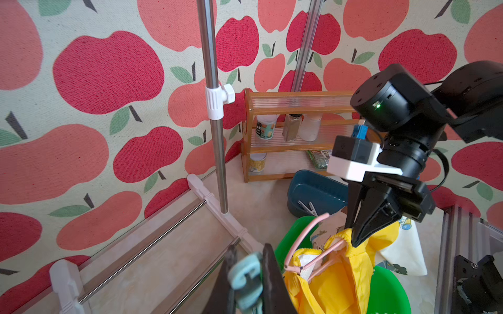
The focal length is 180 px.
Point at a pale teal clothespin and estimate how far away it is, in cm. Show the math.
Position in the image: (243, 276)
Edge pixels: (230, 283), (261, 282)
Span in pixels = √((261 - 230)² + (283 - 282)²) = 31 px
True span ≈ 1.2 cm
Distance = focal length × true span / span in pixels = 180 × 1.2 / 31 = 7.0 cm
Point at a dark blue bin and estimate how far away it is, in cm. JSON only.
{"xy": [311, 186], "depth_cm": 66.1}
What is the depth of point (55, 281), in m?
0.397
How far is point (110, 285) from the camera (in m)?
0.431
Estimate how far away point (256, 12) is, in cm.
52.9
